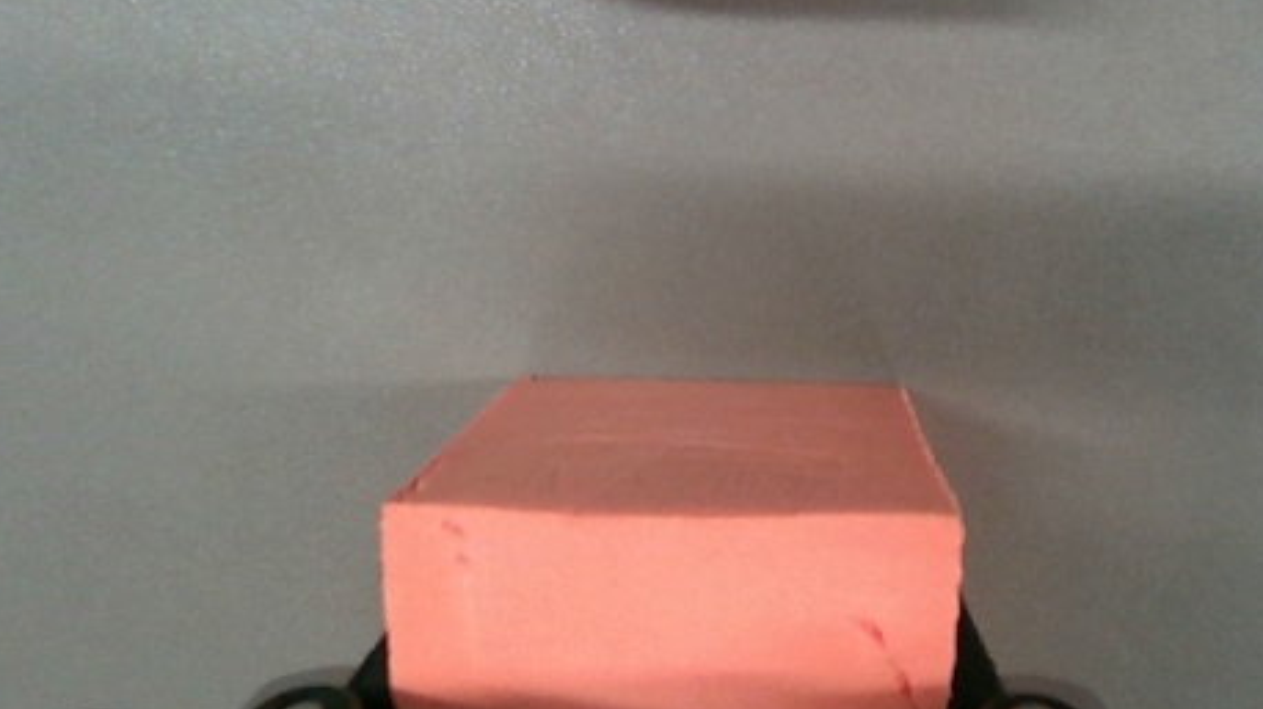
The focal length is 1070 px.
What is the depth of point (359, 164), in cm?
16.7
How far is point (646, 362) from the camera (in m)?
0.17
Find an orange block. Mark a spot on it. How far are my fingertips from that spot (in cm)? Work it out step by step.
Where the fingertips would meet: at (691, 650), depth ≈ 16.4 cm
Orange block: at (674, 594), depth ≈ 11.2 cm
Ahead = object depth − fingertip depth = 11.2 − 16.4 = -5.2 cm
Right of the fingertips ≈ 0.1 cm
Down from the fingertips ≈ -2.6 cm
Straight-line distance = √(ahead² + right² + down²) = √((-5.2)² + 0.1² + (-2.6)²) = 5.8 cm
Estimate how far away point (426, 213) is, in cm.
16.7
